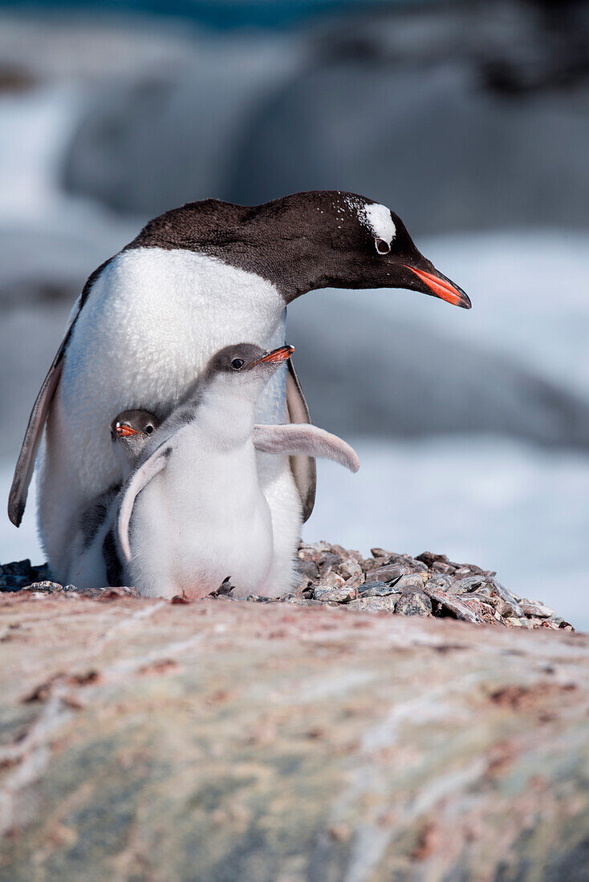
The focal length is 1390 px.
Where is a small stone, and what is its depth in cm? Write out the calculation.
Location: (450, 602)
Endpoints: (424, 584), (480, 623)
Size in pixels = √((480 − 424)² + (623 − 584)²) = 68 px
Real size ≈ 6.9 cm
Distance = focal length × real size ÷ size in pixels = 1390 × 6.9 ÷ 68 = 141.0 cm
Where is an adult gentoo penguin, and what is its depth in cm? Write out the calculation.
Location: (188, 325)
Endpoints: (8, 508), (379, 204)
Size in pixels = √((379 − 8)² + (508 − 204)²) = 480 px
Real size ≈ 50.5 cm
Distance = focal length × real size ÷ size in pixels = 1390 × 50.5 ÷ 480 = 146.2 cm
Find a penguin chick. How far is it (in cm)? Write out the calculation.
Location: (213, 486)
Endpoints: (172, 596), (279, 346)
Size in pixels = √((279 − 172)² + (596 − 346)²) = 272 px
Real size ≈ 27.2 cm
Distance = focal length × real size ÷ size in pixels = 1390 × 27.2 ÷ 272 = 139.0 cm
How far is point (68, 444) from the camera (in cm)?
151.1
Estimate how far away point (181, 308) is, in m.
1.419
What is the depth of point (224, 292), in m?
1.424
